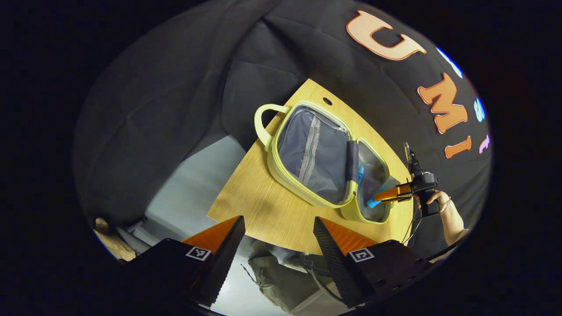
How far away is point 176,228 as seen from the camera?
66.1 centimetres

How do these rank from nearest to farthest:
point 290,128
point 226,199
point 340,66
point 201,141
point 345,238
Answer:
point 345,238, point 226,199, point 290,128, point 340,66, point 201,141

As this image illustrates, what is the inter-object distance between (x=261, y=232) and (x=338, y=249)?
18.4 cm

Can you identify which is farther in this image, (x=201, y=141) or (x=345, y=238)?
(x=201, y=141)

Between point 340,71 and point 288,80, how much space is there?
27.8cm

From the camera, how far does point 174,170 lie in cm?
79.6

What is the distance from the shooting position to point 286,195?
0.28 meters

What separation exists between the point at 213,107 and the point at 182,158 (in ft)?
1.36

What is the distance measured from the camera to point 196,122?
63.1cm

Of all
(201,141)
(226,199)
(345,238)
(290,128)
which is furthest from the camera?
(201,141)

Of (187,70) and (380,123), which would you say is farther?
(380,123)

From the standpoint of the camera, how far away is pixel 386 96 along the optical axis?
1.659 ft

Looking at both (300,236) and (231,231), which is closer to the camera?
(231,231)

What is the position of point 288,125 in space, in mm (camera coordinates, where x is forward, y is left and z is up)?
(304, -18, 88)

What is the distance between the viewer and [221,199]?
22.0cm

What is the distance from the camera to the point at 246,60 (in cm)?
49.9

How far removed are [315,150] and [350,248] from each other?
272 millimetres

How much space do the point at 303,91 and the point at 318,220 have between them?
0.57 m

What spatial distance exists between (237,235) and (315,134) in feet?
1.03

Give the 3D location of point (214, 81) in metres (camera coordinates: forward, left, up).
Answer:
(0.495, 0.302, 0.412)

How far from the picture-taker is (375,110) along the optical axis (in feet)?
2.04

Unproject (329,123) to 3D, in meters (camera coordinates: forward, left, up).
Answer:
(0.398, -0.149, 0.131)

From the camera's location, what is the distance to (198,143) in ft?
2.71
